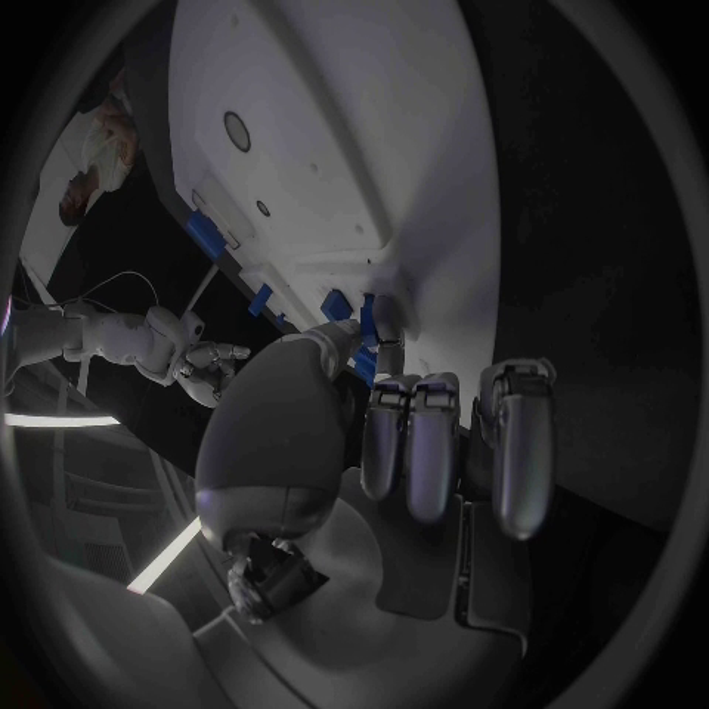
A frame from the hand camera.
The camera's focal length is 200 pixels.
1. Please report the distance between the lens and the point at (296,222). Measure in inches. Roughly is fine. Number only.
4
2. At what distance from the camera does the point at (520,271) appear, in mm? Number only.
63
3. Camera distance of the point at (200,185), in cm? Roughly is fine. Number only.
12
